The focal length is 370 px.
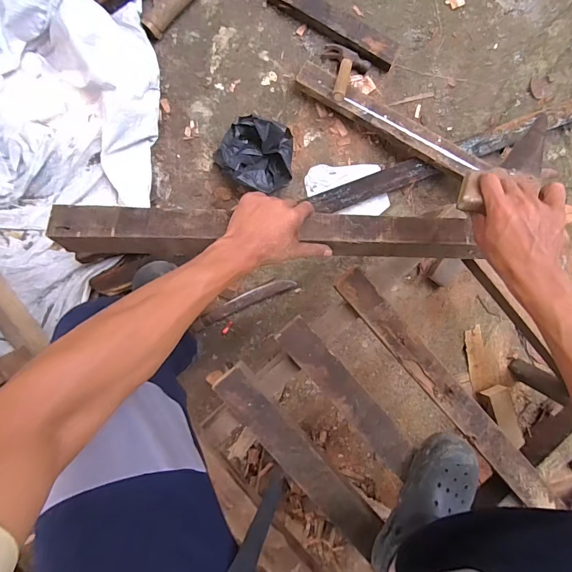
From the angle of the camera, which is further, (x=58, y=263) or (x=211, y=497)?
(x=58, y=263)

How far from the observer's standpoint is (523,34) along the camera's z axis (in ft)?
2.79

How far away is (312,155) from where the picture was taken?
36.14 inches

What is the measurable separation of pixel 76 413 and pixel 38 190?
0.80 metres

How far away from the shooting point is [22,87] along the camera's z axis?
84.4 cm

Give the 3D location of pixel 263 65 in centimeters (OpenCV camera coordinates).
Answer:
(-5.2, -56.7, 88.9)

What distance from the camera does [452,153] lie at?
81.6 centimetres

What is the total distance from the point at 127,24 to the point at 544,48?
1.07 m

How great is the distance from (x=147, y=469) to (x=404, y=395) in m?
0.76

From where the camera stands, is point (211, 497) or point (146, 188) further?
point (146, 188)

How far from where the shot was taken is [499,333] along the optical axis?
3.196 ft

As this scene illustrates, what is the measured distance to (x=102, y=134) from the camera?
33.42 inches

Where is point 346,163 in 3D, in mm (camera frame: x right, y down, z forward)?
(166, -329, 922)

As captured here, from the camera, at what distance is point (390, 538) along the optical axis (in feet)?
2.18

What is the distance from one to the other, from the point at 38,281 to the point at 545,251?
103.8 cm

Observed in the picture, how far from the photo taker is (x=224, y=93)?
90.6cm

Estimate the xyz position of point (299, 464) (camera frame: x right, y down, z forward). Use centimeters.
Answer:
(3.2, 30.9, 69.2)

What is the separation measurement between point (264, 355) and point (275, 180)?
1.483 ft

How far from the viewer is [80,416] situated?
0.30 meters

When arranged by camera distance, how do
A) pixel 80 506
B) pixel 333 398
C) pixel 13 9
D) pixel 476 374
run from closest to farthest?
pixel 80 506 → pixel 333 398 → pixel 13 9 → pixel 476 374

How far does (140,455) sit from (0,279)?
2.437 feet

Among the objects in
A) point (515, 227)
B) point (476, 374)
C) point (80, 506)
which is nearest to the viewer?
point (515, 227)
